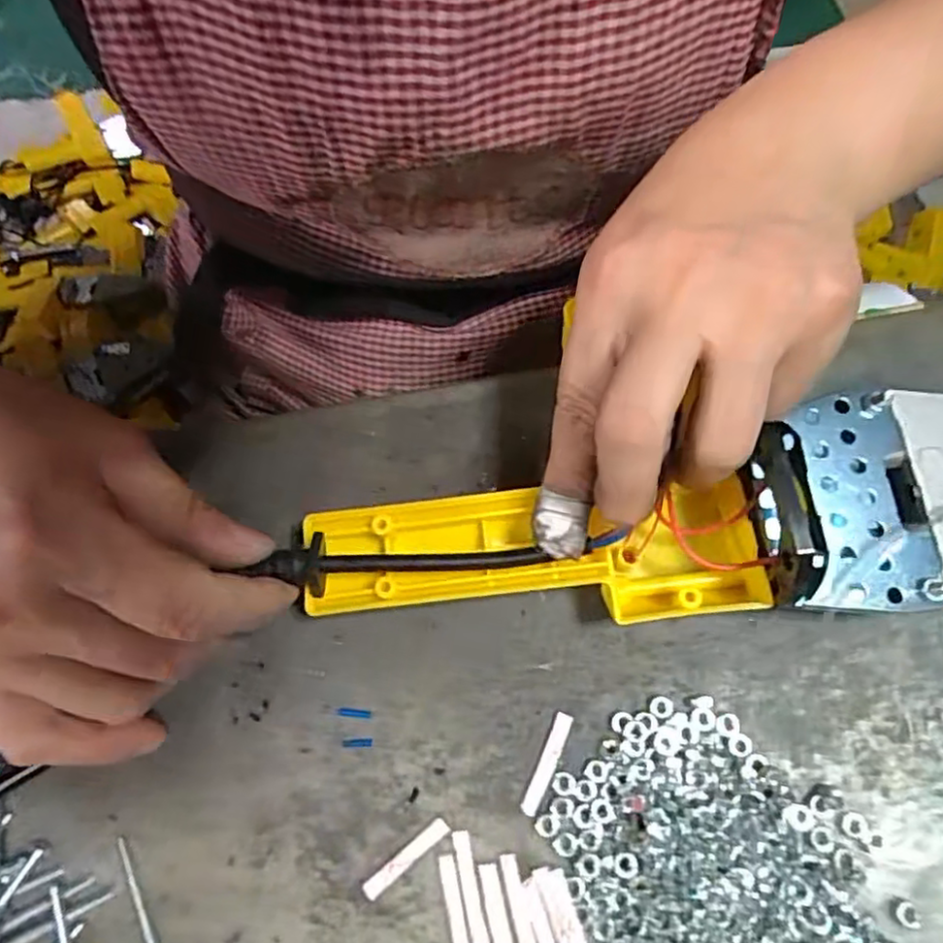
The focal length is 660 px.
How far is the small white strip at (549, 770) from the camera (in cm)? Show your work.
Edge pixels: (566, 714), (527, 816)
True size: about 3.5 cm
Apparent size = sqrt((566 - 527)^2 + (816 - 714)^2) = 109 px
Distance = focal length * true size / apparent size = 660 * 3.5 / 109 = 21.2 cm
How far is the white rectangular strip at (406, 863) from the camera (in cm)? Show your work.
Edge pixels: (364, 896), (446, 823)
True size: about 3.4 cm
Apparent size = sqrt((446 - 364)^2 + (896 - 823)^2) = 110 px
Distance = focal length * true size / apparent size = 660 * 3.4 / 110 = 20.4 cm
